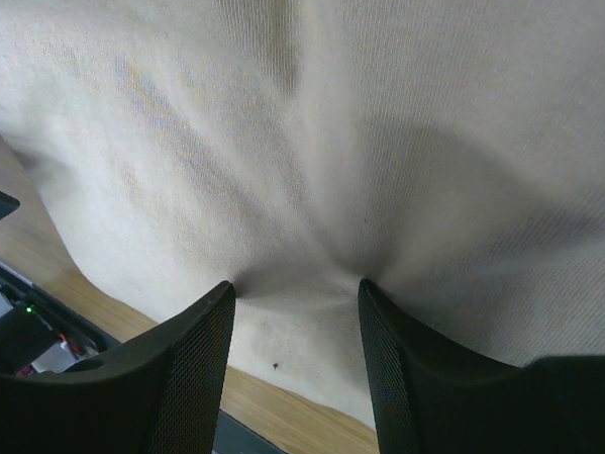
What depth would a depth sensor at the camera report for the point at (365,299)?
=> 128 mm.
the depth at the point at (268,100)?
=> 115 mm.
The point at (365,299) and the point at (434,86): distance?
=> 68 mm.
What is the distance between the point at (113,103) and the point at (349,132), measured point to point?
=> 86 mm.
Depth estimate for the point at (113,103), please.
=> 139 mm.
The point at (8,337) closer than the point at (437,174)? True or false?
=> False.
Please report the distance between the lens and the point at (349,132).
=> 106 mm.
What depth does the camera see the point at (434,86) at?
=> 92 mm.
